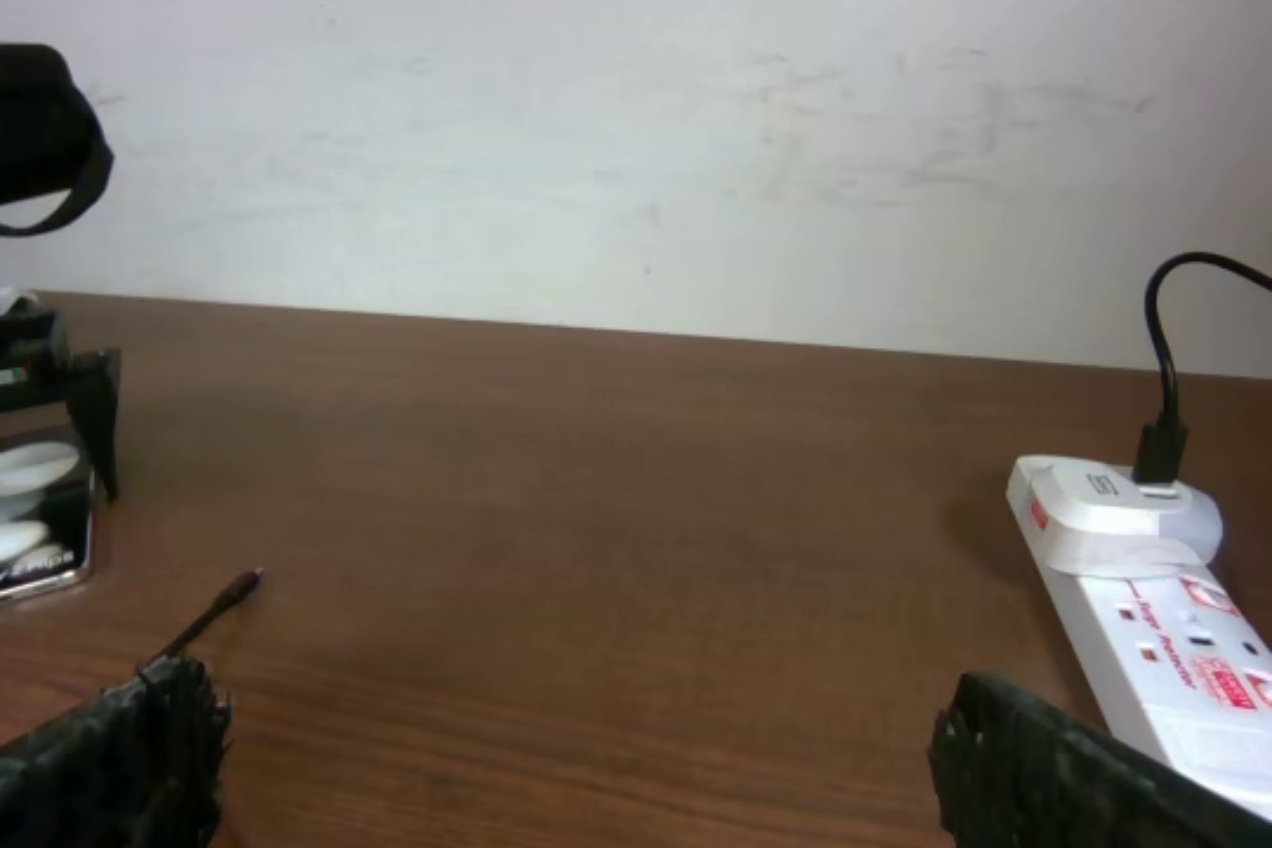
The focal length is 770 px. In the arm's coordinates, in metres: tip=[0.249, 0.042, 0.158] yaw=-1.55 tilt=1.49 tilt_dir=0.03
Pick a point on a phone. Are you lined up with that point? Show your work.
Phone: pixel (10, 550)
Going straight down, the gripper lands: below the picture
Error right in the picture ~ -0.295 m
Error up in the picture ~ 0.233 m
Picture right, in the arm's axes = (cos(yaw), sin(yaw)) = (cos(-1.55), sin(-1.55)) = (0.021, -1.000)
Picture up, in the arm's axes = (-sin(yaw), cos(yaw)) = (1.000, 0.021)
Move = error right * picture right + error up * picture up = -0.295 * (0.021, -1.000) + 0.233 * (1.000, 0.021) = (0.227, 0.300) m
Target = tip + move = (0.249, 0.042) + (0.227, 0.300) = (0.476, 0.342) m
Length of the move = sqrt(0.227**2 + 0.300**2) = 0.376 m
Lined up (within 0.02 m)? 0.376 >= 0.02, so no
